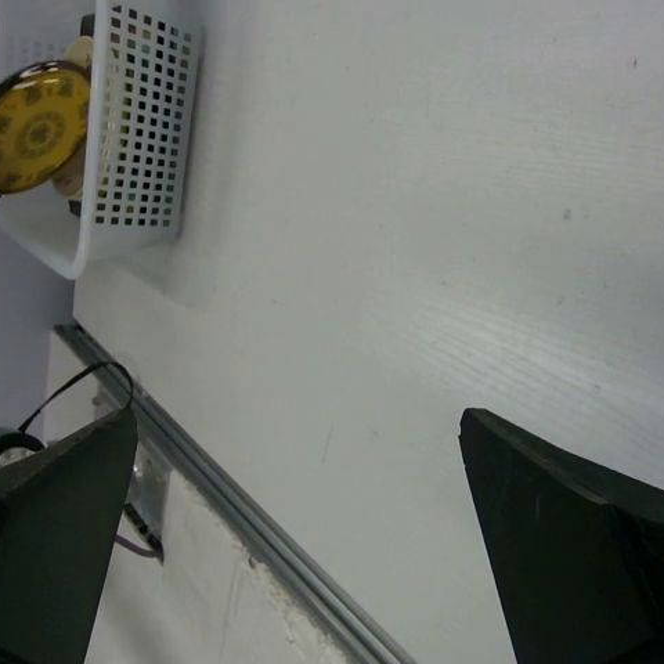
How distant is the metal rail from the gripper fingertips? Answer: 31.0 cm
